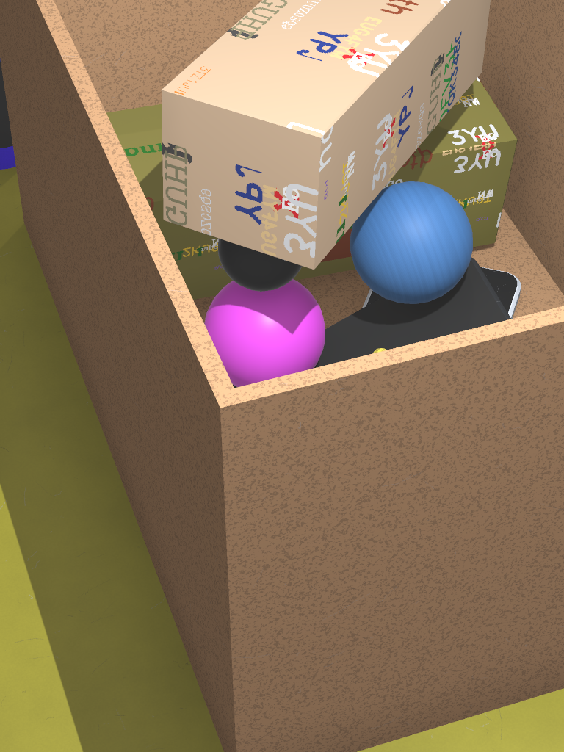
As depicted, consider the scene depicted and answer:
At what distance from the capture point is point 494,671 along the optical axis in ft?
2.28

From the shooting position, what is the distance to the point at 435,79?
2.581 ft

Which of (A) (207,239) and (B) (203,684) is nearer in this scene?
(B) (203,684)

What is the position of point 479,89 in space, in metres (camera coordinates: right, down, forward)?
(0.103, -0.149, 0.890)

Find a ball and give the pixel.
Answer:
(412, 243)

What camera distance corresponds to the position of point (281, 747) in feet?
2.23

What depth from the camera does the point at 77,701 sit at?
720 mm

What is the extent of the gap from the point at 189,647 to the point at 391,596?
12.6 cm

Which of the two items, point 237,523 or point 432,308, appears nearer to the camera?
point 237,523

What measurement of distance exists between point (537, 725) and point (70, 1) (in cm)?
41.9

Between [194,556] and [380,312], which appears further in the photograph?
[380,312]

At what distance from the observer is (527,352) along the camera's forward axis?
1.860 feet

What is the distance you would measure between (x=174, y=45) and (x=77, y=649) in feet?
1.08

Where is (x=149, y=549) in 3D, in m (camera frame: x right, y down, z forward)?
(-0.060, 0.079, 0.773)

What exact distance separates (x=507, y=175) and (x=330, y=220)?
19.3cm

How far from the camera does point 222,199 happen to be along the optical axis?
0.72 meters

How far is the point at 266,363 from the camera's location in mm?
772

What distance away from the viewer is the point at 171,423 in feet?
2.07
